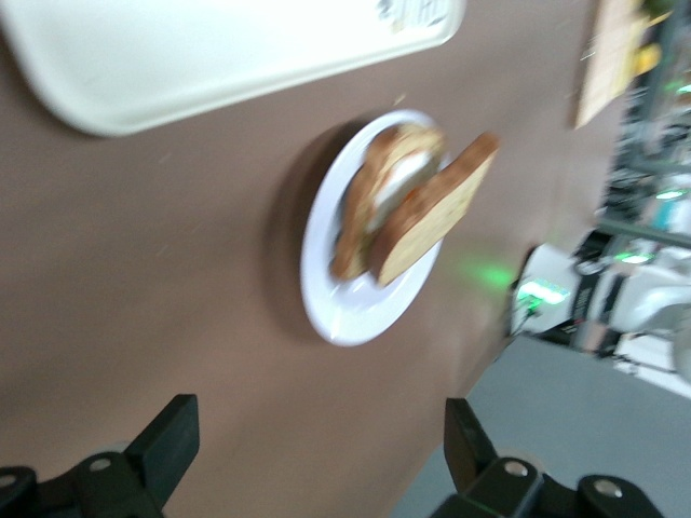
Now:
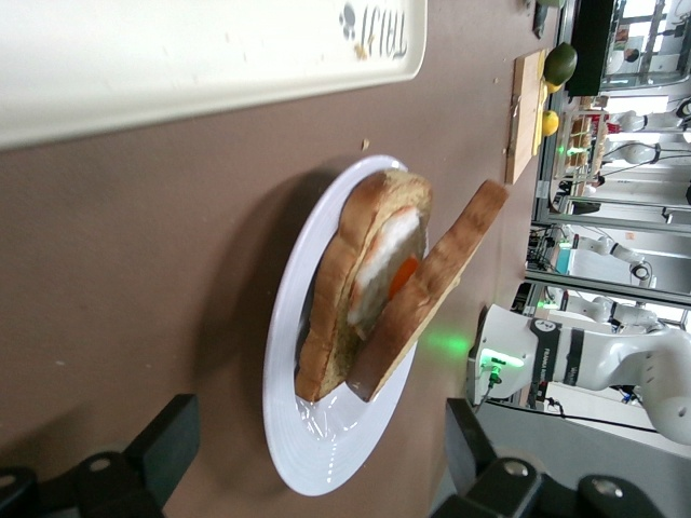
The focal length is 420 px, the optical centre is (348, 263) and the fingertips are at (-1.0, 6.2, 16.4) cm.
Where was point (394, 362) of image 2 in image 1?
[390, 257]
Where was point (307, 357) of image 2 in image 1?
[339, 251]
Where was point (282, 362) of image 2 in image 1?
[317, 247]
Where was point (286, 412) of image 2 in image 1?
[319, 281]
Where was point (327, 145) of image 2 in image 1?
[364, 102]
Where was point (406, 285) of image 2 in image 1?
[402, 206]
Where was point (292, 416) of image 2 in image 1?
[324, 288]
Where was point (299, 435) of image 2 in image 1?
[329, 300]
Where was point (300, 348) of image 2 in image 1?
[336, 245]
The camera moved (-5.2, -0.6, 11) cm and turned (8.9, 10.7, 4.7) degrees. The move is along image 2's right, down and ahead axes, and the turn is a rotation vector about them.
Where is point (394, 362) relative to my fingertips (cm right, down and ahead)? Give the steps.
Same point in image 1: (390, 257)
Lens distortion: small
Corrected for the turn = (390, 257) rotated by (-8.9, -10.7, -4.7) degrees = (313, 323)
Parallax in x = 313 - 394 = -81 px
Pixels from centre = 313 - 348 = -35 px
Depth = (focal length * move right - pixels from centre * move ahead) / parallax = (420 * (-5.2) - (-35) * 11) / (-81) = (-2184 - (-385)) / (-81) = -1799 / (-81) = 22.2 cm
Right of the camera = (x - centre x) * depth / focal length = (394 - 348) * 22.2 / 420 = 2.4 cm
Down from the camera = (y - centre y) * depth / focal length = (362 - 263) * 22.2 / 420 = 5.2 cm
From the fingertips = (right, down, depth) - fingertips = (2.4, 5.2, 22.2) - (-1.0, 6.2, 16.4) = (3.4, -1.0, 5.8) cm
If I closed now, would that point be between the fingertips? no
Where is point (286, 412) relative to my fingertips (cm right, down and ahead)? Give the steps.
Same point in image 1: (319, 281)
Lens distortion: small
Corrected for the turn = (319, 281) rotated by (-8.9, -10.7, -4.7) degrees = (241, 355)
Parallax in y = 355 - 412 = -57 px
Pixels from centre = 355 - 263 = 92 px
Depth = (focal length * move down - pixels from centre * move ahead) / parallax = (420 * (-0.6) - 92 * 11) / (-57) = (-252 - 1012) / (-57) = -1264 / (-57) = 22.2 cm
Right of the camera = (x - centre x) * depth / focal length = (286 - 348) * 22.2 / 420 = -3.3 cm
Down from the camera = (y - centre y) * depth / focal length = (412 - 263) * 22.2 / 420 = 7.9 cm
From the fingertips = (right, down, depth) - fingertips = (-3.3, 7.9, 22.2) - (-1.0, 6.2, 16.4) = (-2.3, 1.7, 5.8) cm
If I closed now, would that point be between the fingertips? no
